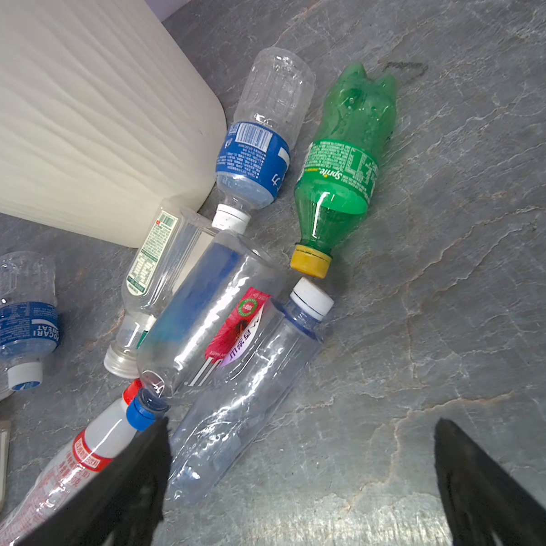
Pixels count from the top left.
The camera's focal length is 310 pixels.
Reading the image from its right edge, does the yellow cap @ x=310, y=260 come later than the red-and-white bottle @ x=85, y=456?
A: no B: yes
A
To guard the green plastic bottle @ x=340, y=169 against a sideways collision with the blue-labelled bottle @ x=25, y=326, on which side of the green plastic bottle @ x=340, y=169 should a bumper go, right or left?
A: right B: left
B
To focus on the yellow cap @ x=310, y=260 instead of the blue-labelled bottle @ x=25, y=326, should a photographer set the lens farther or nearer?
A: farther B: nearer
B
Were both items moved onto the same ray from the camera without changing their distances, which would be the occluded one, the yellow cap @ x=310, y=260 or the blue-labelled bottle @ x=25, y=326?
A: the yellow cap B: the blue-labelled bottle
B
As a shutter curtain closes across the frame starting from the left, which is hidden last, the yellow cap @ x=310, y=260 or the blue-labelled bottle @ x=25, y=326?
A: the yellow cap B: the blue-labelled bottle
A
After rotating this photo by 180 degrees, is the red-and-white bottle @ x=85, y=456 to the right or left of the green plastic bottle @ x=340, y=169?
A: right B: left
A
